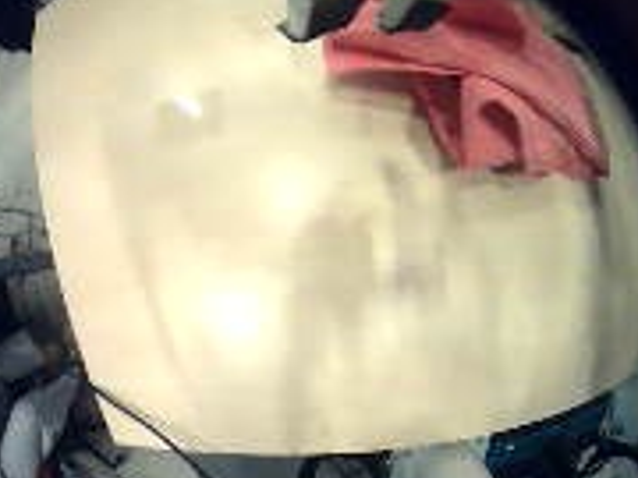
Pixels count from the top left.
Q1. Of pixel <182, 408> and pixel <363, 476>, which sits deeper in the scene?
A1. Pixel <363, 476>

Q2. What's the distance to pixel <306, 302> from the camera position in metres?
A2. Roughly 0.22 meters

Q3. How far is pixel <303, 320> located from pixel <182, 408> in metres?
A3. Roughly 0.16 meters

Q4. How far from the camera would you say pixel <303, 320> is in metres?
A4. Roughly 0.22 meters

